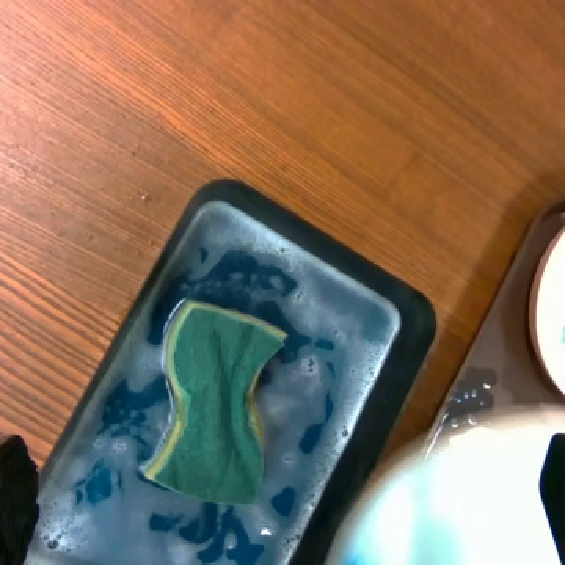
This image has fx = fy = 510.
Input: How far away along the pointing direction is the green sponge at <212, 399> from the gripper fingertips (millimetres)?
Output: Roughly 169 millimetres.
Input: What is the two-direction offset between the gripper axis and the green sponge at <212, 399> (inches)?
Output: 1.8 inches to the left and 4.8 inches down.
